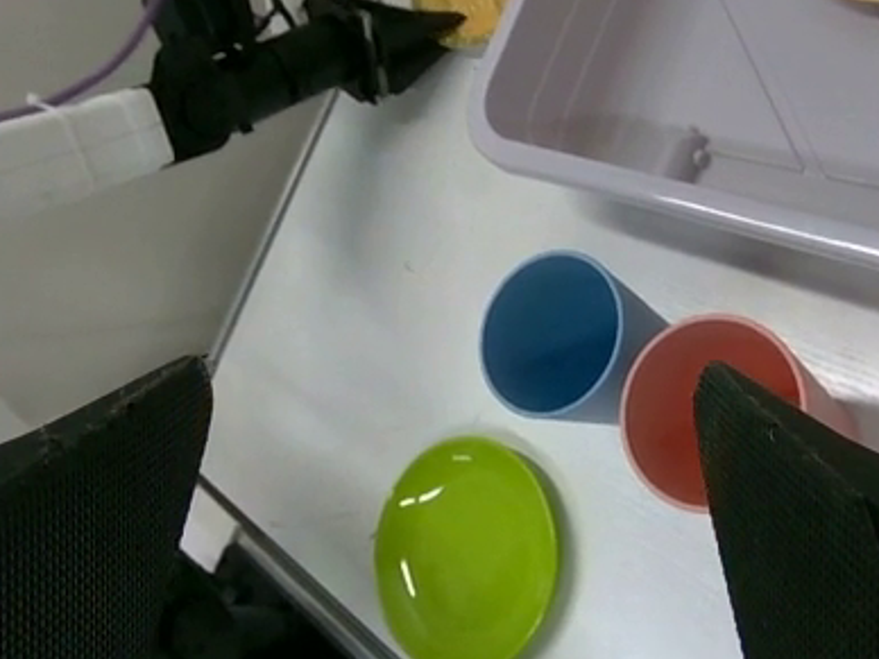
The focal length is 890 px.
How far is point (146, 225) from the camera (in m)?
0.802
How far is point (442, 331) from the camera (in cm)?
66.7
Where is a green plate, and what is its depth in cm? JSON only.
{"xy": [467, 546], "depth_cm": 59.2}
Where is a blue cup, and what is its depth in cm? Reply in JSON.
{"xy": [562, 336], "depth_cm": 50.9}
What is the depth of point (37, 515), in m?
0.093
